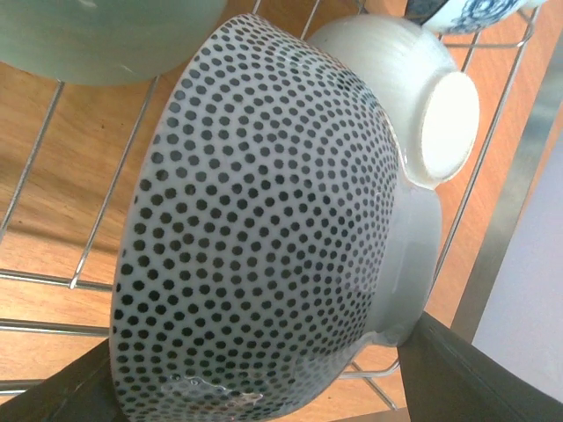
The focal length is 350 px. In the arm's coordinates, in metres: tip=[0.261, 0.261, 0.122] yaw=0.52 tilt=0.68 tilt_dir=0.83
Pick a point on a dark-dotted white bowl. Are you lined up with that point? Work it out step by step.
Dark-dotted white bowl: at (273, 200)
Going straight down, the gripper lands at: (151, 228)
Gap right in the picture ≈ -0.015 m (measured in the arm's xy plane; from this camera angle, the point appears right of the landing spot)
Gap up in the picture ≈ 0.043 m
Picture right, in the arm's axes = (cos(yaw), sin(yaw)) = (cos(0.52), sin(0.52)) = (0.868, 0.497)
Picture up, in the arm's axes = (-sin(yaw), cos(yaw)) = (-0.497, 0.868)
Move = gap right × picture right + gap up × picture up = -0.015 × (0.868, 0.497) + 0.043 × (-0.497, 0.868) = (-0.034, 0.030) m
New position = tip + move = (0.261, 0.261) + (-0.034, 0.030) = (0.227, 0.291) m
Distance to move = √((-0.034)² + 0.030²) = 0.045 m
Lined up (within 0.02 m)? 0.045 ≥ 0.02, so no
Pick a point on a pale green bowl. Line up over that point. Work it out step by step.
Pale green bowl: at (75, 41)
Going straight down, the gripper lands at: (151, 228)
Gap right in the picture ≈ -0.025 m
Gap up in the picture ≈ 0.088 m
Picture right, in the arm's axes = (cos(yaw), sin(yaw)) = (cos(0.52), sin(0.52)) = (0.868, 0.497)
Picture up, in the arm's axes = (-sin(yaw), cos(yaw)) = (-0.497, 0.868)
Move = gap right × picture right + gap up × picture up = -0.025 × (0.868, 0.497) + 0.088 × (-0.497, 0.868) = (-0.065, 0.064) m
New position = tip + move = (0.261, 0.261) + (-0.065, 0.064) = (0.196, 0.325) m
Distance to move = √((-0.065)² + 0.064²) = 0.091 m
Lined up before moving (within 0.02 m)? 0.091 ≥ 0.02, so no
